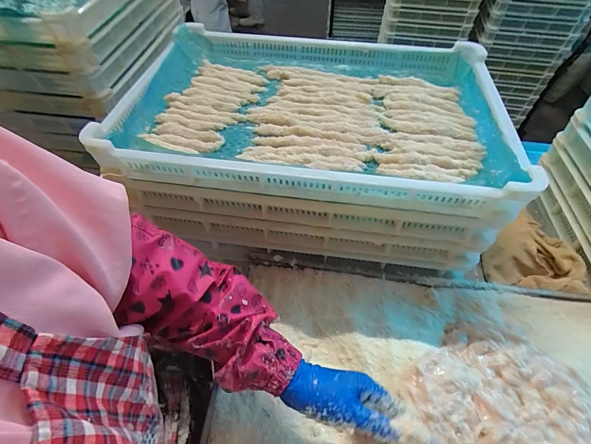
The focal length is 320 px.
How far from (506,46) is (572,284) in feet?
4.613

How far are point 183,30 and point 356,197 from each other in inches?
20.61

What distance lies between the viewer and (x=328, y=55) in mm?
656

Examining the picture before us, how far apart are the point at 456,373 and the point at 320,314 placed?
205 millimetres

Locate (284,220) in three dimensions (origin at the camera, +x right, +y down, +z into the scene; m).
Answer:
(-0.017, -0.002, 0.496)

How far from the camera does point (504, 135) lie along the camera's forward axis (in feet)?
1.501

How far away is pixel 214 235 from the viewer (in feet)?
1.799

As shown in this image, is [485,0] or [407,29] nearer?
[485,0]

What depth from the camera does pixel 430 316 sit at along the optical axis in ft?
1.720

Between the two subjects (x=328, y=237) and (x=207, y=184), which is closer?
(x=207, y=184)

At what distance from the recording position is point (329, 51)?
64.3 cm

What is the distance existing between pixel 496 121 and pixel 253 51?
1.591 feet

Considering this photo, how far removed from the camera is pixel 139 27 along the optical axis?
0.948m

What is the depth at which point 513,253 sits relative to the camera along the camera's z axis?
600 millimetres

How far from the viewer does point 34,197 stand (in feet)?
0.678

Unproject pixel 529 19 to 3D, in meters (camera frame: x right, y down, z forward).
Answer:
(1.017, -0.882, 1.405)

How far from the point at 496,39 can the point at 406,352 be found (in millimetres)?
1644

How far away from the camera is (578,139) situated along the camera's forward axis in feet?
2.204

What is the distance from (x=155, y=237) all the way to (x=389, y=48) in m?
0.564

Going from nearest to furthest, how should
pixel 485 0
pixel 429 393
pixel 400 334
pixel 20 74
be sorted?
pixel 429 393
pixel 400 334
pixel 20 74
pixel 485 0

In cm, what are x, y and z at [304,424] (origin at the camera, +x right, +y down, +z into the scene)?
(1.2, 27.2, 43.4)

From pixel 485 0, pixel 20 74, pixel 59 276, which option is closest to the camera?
pixel 59 276

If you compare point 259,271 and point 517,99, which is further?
point 517,99
